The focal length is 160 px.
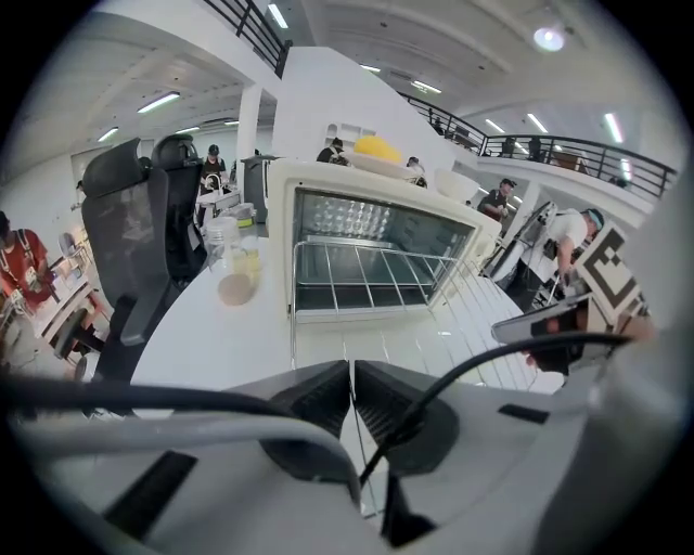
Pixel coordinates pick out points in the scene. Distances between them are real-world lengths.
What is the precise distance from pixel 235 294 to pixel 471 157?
573.5 cm

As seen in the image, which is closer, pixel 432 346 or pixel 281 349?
pixel 281 349

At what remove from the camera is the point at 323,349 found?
0.869ft

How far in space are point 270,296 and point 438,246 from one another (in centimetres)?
40.1

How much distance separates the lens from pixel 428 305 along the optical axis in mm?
377

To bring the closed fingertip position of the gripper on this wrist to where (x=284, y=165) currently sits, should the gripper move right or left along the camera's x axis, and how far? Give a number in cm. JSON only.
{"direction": "left", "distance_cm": 7.2}

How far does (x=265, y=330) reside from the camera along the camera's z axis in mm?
276

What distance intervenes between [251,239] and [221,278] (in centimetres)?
10.9

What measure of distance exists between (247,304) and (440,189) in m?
0.471

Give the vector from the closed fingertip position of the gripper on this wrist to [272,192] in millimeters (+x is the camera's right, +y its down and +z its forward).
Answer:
(-88, -145, 43)

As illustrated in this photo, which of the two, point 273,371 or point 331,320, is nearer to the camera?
point 273,371

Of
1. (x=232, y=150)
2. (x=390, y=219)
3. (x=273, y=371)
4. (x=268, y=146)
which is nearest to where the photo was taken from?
(x=273, y=371)

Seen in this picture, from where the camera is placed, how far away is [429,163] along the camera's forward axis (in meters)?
2.929

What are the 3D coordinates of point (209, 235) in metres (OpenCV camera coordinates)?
(-0.230, -0.071, 0.220)

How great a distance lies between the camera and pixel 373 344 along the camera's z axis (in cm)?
29.6

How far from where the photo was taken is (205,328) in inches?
9.56

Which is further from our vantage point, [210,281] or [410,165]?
[410,165]

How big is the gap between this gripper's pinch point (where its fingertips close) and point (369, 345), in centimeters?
19.8

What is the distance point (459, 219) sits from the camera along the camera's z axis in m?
0.233

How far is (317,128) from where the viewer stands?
2501 mm

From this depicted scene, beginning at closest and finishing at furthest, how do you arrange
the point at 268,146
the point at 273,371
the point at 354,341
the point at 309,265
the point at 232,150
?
the point at 273,371
the point at 354,341
the point at 309,265
the point at 232,150
the point at 268,146

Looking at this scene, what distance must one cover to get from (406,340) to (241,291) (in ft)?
1.163

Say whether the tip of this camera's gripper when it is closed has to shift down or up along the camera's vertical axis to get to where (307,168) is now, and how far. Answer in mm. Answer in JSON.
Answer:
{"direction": "up", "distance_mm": 166}

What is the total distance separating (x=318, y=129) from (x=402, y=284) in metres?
3.684

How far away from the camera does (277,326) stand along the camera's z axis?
0.286 metres

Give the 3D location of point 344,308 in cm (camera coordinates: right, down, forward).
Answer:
(-0.8, 6.2, 32.9)

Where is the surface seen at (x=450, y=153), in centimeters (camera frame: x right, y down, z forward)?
(233.3, -285.5, 282.7)
